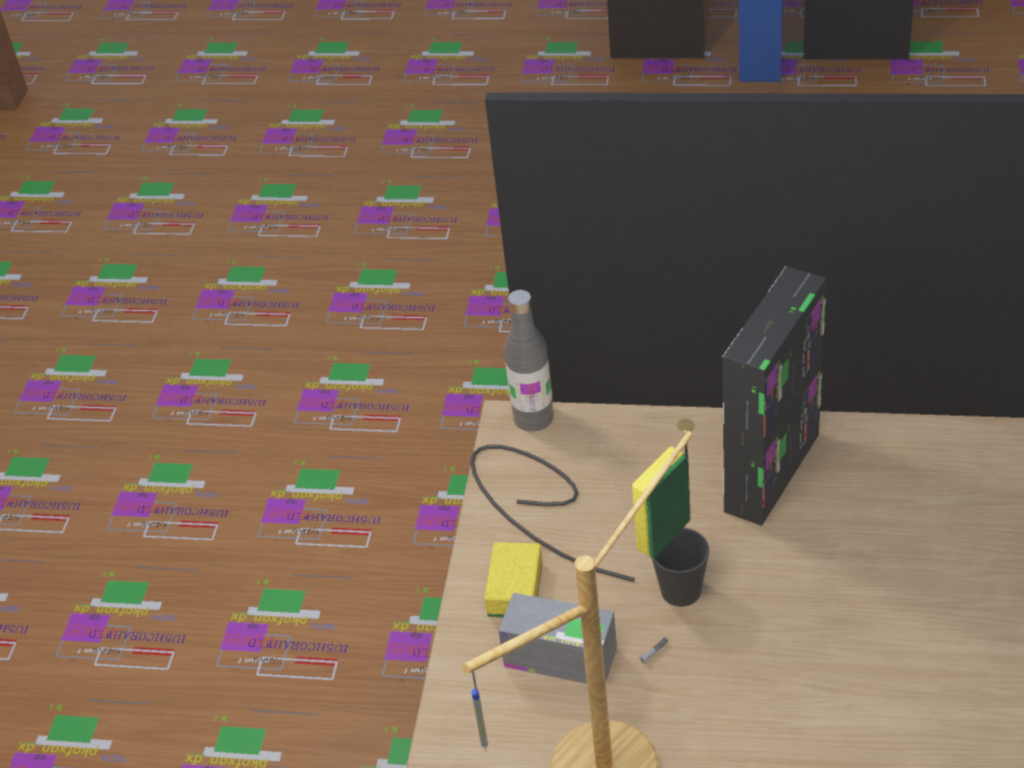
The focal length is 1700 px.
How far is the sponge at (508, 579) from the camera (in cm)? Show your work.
Physical size ≈ 6.8 cm
Endpoints: (488, 576), (539, 584)
Apparent size = √((539 - 488)² + (584 - 576)²) = 52 px
Distance from the camera = focal length · physical size / apparent size = 1700 · 6.8 / 52 = 222.3 cm
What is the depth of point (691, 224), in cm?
259.7
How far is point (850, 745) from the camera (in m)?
2.023
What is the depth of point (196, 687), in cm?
305.5
